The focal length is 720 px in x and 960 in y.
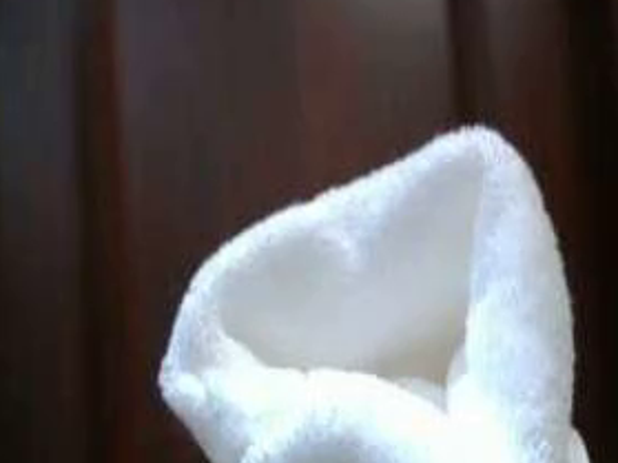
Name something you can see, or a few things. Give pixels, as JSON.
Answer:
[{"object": "towel", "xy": [404, 388]}]

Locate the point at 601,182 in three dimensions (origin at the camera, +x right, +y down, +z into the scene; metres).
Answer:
(0.332, -0.045, 0.802)

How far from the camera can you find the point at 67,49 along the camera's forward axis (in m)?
0.808

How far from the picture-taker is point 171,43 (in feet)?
2.919

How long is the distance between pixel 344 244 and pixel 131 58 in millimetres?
690

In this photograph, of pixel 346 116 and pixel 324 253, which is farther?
pixel 346 116

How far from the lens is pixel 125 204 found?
84.8cm

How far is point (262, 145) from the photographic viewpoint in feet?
2.807

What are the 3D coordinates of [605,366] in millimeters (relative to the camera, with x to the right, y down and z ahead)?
(330, 111, 771)

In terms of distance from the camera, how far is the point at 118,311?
82.0cm

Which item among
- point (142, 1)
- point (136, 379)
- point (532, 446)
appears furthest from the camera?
point (142, 1)

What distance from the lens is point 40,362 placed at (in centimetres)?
76.2

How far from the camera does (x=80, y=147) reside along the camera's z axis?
0.858 m

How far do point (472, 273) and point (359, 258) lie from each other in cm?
4.2

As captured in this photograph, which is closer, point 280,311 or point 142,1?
point 280,311

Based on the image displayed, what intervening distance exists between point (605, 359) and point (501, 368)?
646 mm

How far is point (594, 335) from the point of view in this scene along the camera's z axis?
0.780m

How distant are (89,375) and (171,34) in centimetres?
30.0
